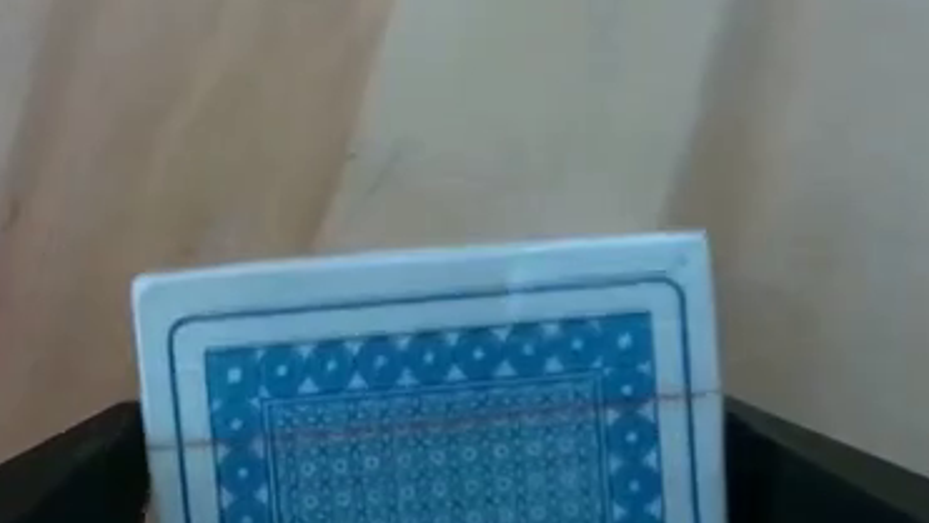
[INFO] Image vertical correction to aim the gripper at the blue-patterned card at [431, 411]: up
